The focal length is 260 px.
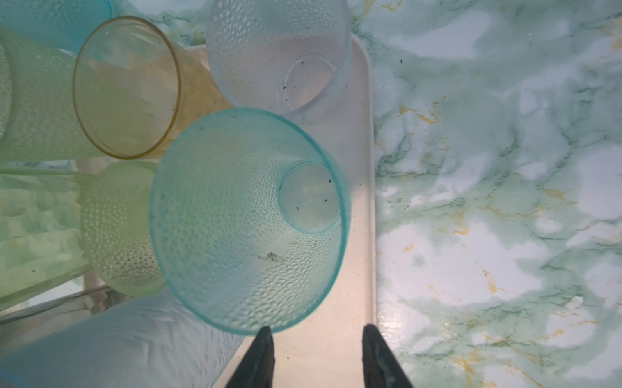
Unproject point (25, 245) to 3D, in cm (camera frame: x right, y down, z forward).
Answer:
(-15.1, 2.5, 14.3)

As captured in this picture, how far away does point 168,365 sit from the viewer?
128 mm

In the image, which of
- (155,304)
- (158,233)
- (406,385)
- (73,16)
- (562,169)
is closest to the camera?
(406,385)

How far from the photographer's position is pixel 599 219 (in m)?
0.168

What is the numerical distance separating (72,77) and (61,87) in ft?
0.040

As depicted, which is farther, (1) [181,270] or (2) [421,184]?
(2) [421,184]

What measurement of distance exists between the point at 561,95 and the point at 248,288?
0.224m

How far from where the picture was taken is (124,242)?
6.32 inches

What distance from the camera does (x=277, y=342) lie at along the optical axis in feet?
0.731

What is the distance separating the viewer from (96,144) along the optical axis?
0.154m

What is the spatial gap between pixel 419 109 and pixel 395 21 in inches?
2.48

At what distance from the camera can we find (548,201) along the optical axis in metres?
0.174

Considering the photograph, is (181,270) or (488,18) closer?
(181,270)

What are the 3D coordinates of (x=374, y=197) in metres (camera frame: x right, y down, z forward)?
(0.049, 0.002, 0.199)

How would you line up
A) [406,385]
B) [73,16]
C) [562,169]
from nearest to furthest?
[406,385] < [562,169] < [73,16]

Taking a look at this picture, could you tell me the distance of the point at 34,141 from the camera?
0.518ft

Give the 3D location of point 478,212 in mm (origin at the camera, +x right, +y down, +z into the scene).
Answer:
(118, 12, 184)

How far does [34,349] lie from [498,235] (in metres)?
0.251

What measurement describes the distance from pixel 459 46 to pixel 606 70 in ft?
0.295

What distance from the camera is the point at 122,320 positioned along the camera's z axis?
13.0 centimetres

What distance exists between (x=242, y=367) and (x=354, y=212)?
0.466ft

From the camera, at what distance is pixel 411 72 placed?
0.615 feet

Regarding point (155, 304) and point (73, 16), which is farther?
point (73, 16)
